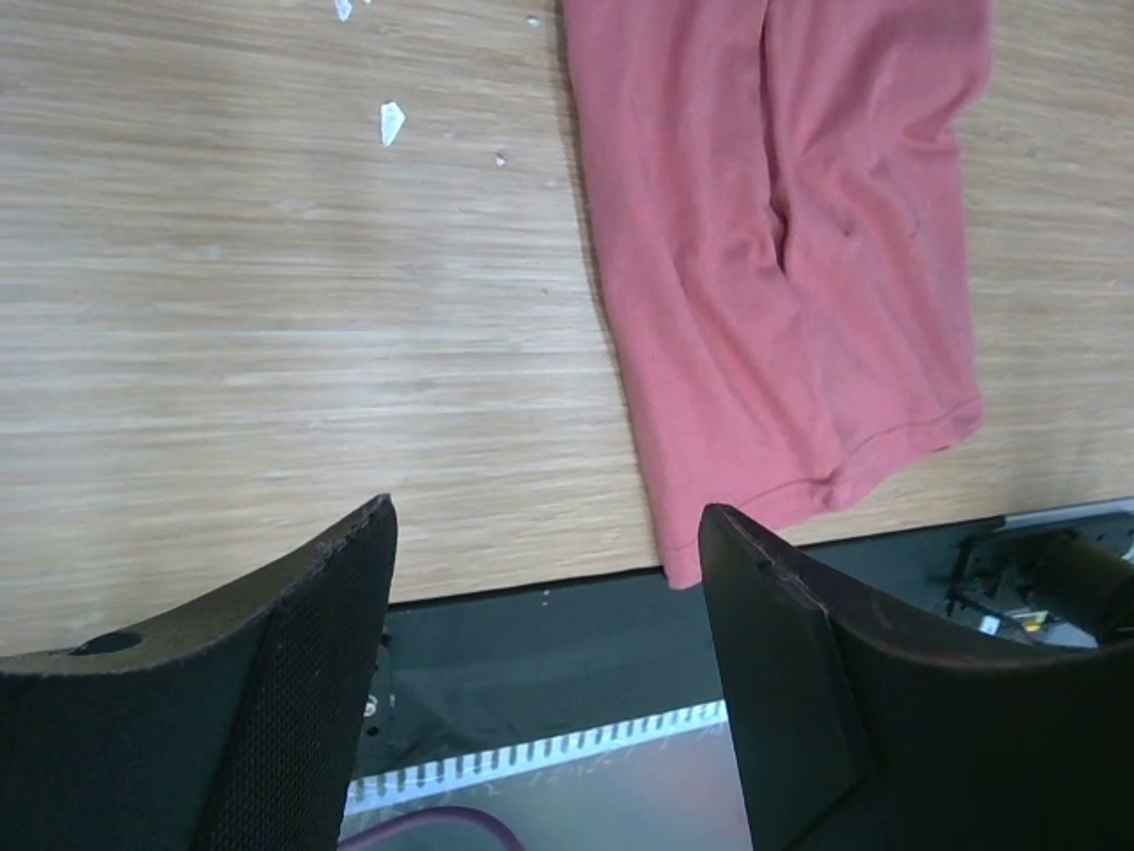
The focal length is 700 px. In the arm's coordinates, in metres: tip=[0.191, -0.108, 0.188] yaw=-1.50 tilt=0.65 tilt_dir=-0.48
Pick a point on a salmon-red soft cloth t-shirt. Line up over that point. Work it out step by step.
Salmon-red soft cloth t-shirt: at (773, 158)
Spot straight below the gripper: (407, 345)
Offset right in the image ≈ 0.185 m
Offset up in the image ≈ 0.080 m
Image right, in the arm's axes = (cos(yaw), sin(yaw)) = (cos(-1.50), sin(-1.50)) = (0.071, -0.997)
Image up, in the arm's axes = (-sin(yaw), cos(yaw)) = (0.997, 0.071)
Move = offset right × image right + offset up × image up = 0.185 × (0.071, -0.997) + 0.080 × (0.997, 0.071) = (0.093, -0.179) m
Goal = tip + move = (0.191, -0.108) + (0.093, -0.179) = (0.284, -0.287) m
Length of the move = √(0.093² + (-0.179)²) = 0.202 m
Lined up already (within 0.02 m)? 0.202 ≥ 0.02, so no
